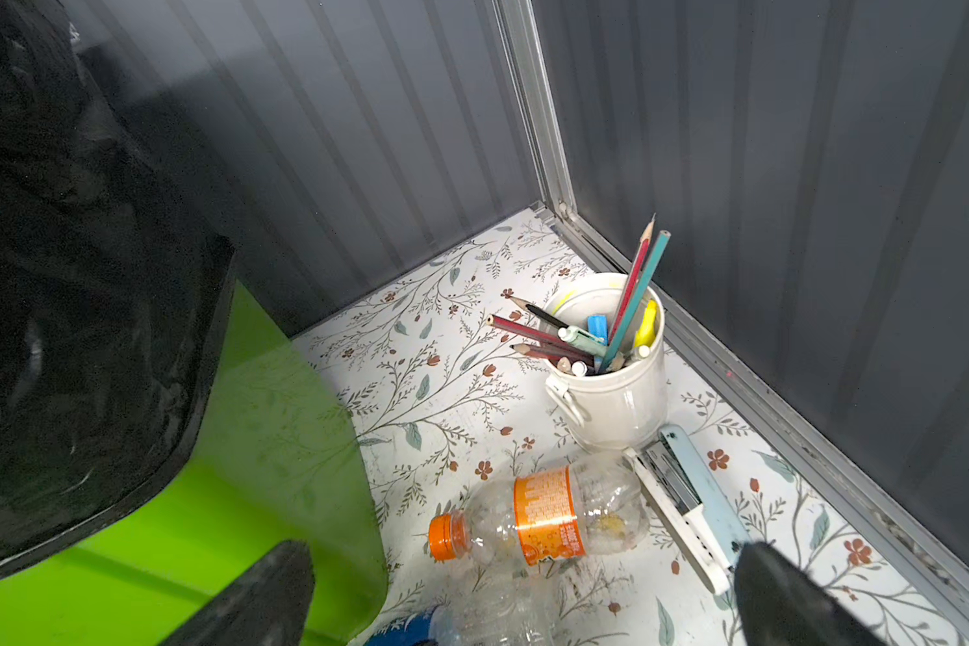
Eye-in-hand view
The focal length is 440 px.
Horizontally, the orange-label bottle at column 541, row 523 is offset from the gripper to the right.
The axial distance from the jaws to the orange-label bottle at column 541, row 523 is 5.6 inches.
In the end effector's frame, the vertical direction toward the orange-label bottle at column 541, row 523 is down.
